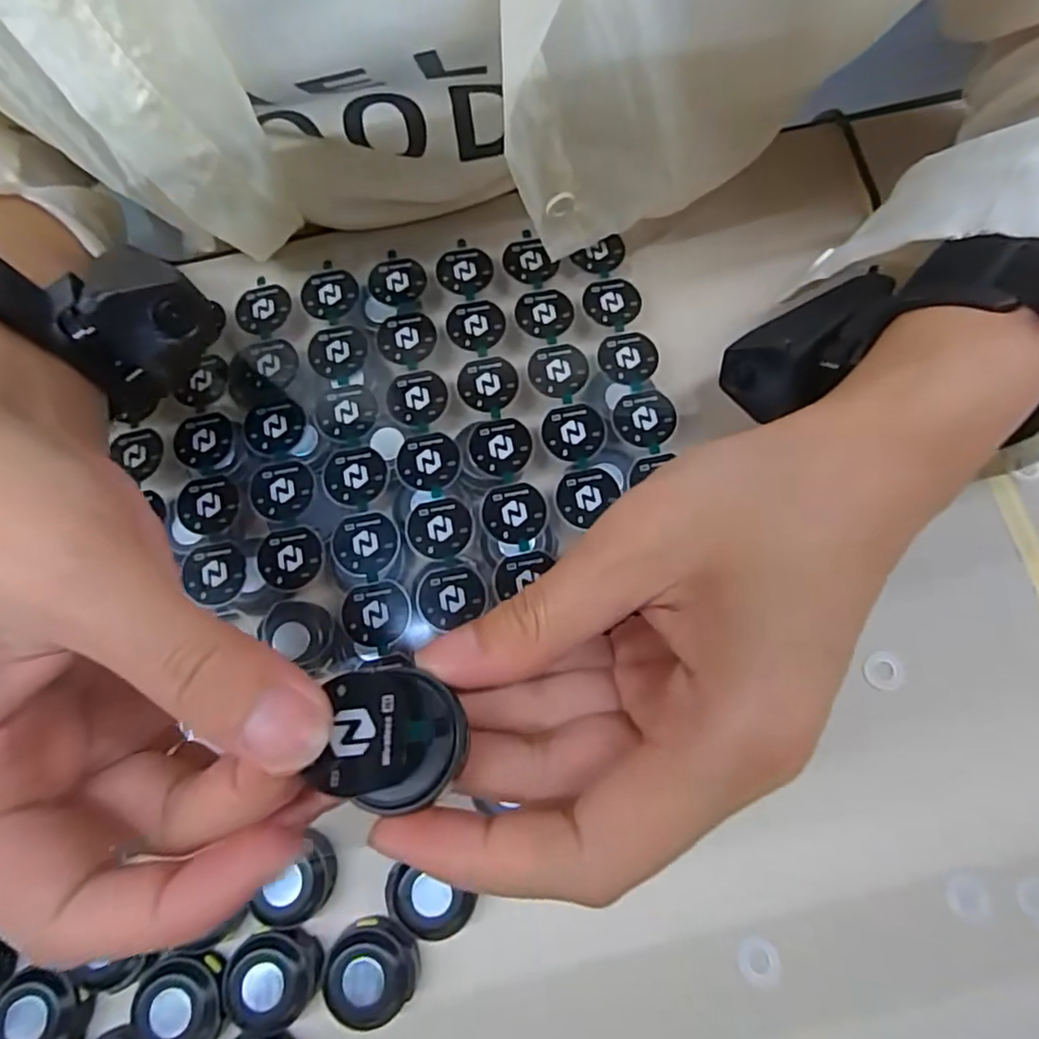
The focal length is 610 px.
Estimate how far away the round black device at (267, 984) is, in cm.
20.3
